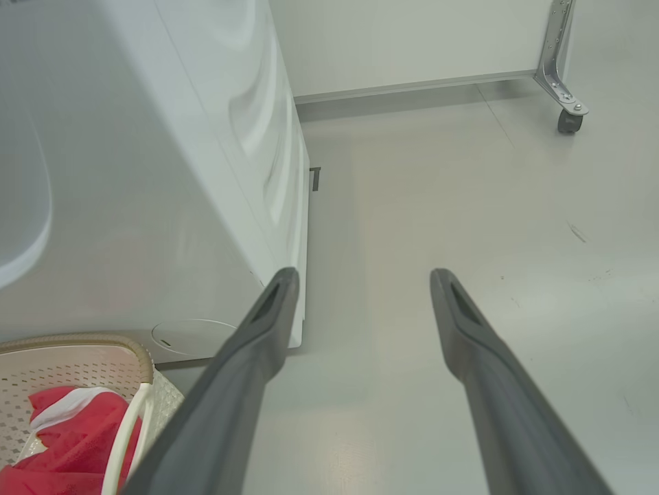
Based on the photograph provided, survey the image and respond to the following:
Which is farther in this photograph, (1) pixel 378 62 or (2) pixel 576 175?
(1) pixel 378 62

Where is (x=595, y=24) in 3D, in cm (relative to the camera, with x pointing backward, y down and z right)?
(-102.1, -73.7, 87.6)

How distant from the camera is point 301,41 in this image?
705mm

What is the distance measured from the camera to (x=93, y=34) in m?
0.161

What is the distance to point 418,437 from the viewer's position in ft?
1.203

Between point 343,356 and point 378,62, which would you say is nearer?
point 343,356

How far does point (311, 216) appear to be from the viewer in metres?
0.635

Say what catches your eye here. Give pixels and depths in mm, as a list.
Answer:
- basket [49, 342]: 372 mm
- caster wheel [568, 121]: 666 mm

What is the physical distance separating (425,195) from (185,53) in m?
0.485

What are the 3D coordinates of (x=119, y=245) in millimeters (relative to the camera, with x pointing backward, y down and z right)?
(-274, -1, -166)

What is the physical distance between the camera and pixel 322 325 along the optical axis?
48.1cm

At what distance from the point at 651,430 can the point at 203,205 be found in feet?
1.617

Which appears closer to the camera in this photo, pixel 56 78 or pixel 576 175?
pixel 56 78

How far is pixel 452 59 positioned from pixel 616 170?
406 millimetres

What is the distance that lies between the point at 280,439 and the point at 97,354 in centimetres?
22.2

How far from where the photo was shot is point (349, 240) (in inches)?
22.86

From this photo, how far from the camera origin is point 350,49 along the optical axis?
2.353ft

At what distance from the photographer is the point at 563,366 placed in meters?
0.387
